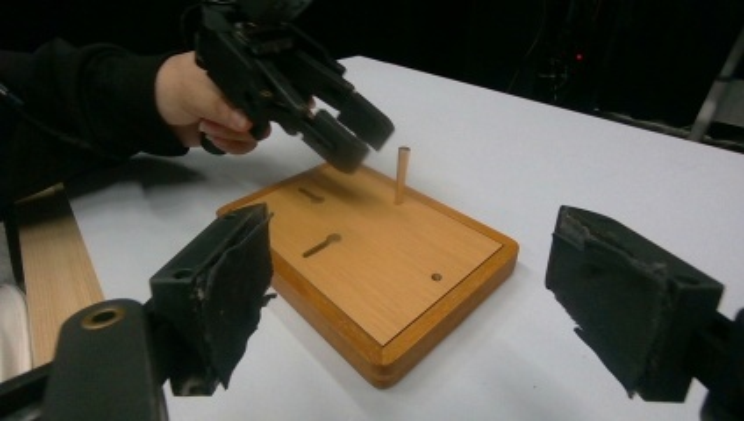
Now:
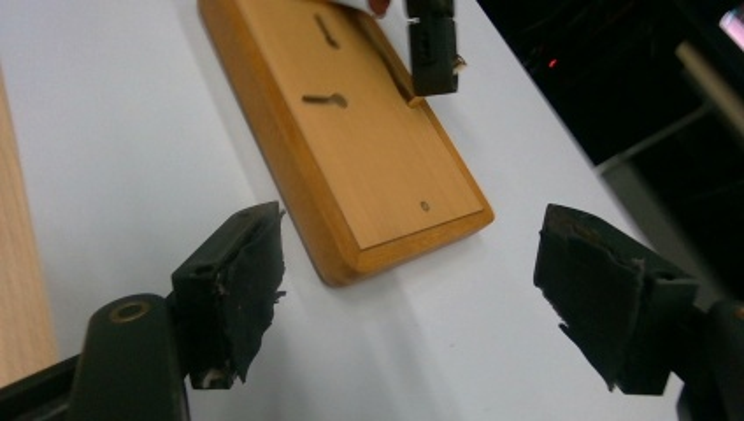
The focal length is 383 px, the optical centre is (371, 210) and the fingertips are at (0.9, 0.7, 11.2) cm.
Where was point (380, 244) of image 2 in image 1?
[400, 332]
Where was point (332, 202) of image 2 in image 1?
[347, 320]
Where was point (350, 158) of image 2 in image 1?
[354, 277]
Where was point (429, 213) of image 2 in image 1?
[442, 280]
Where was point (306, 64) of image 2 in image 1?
[299, 228]
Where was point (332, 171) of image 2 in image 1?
[341, 295]
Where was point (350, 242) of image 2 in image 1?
[370, 345]
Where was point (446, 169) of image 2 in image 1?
[450, 233]
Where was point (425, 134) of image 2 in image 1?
[419, 216]
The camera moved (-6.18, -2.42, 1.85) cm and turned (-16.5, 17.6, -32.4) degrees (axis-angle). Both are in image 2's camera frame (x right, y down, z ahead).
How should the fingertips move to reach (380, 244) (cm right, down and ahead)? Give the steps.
Same point in image 1: (400, 332)
Lens distortion: small
Corrected for the turn = (400, 332) rotated by (16.5, -17.6, 32.4) degrees = (247, 189)
Shift in x = 247 - 380 = -133 px
Pixels from centre = 247 - 371 = -124 px
Depth = (focal length · move right - pixels from centre · move ahead) / shift = (383 · (-6.18) - (-124) · 1.85) / (-133) = (-2366.94 - (-229.4)) / (-133) = -2137.54 / (-133) = 16.1 cm
Right of the camera = (x - centre x) · depth / focal length = (380 - 371) · 16.1 / 383 = 0.4 cm
Down from the camera = (y - centre y) · depth / focal length = (244 - 210) · 16.1 / 383 = 1.4 cm
From the fingertips = (right, down, depth) - fingertips = (0.4, 1.4, 16.1) - (0.9, 0.7, 11.2) = (-0.5, 0.7, 4.9) cm
Would the fingertips close on that exact spot? no
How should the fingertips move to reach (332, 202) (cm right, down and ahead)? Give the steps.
Same point in image 1: (347, 320)
Lens distortion: small
Corrected for the turn = (347, 320) rotated by (16.5, -17.6, 32.4) degrees = (202, 151)
Shift in x = 202 - 332 = -130 px
Pixels from centre = 202 - 371 = -169 px
Depth = (focal length · move right - pixels from centre · move ahead) / shift = (383 · (-6.18) - (-169) · 1.85) / (-130) = (-2366.94 - (-312.65)) / (-130) = -2054.29 / (-130) = 15.8 cm
Right of the camera = (x - centre x) · depth / focal length = (332 - 371) · 15.8 / 383 = -1.6 cm
Down from the camera = (y - centre y) · depth / focal length = (202 - 210) · 15.8 / 383 = -0.3 cm
From the fingertips = (right, down, depth) - fingertips = (-1.6, -0.3, 15.8) - (0.9, 0.7, 11.2) = (-2.5, -1.0, 4.6) cm
Would the fingertips close on that exact spot? no
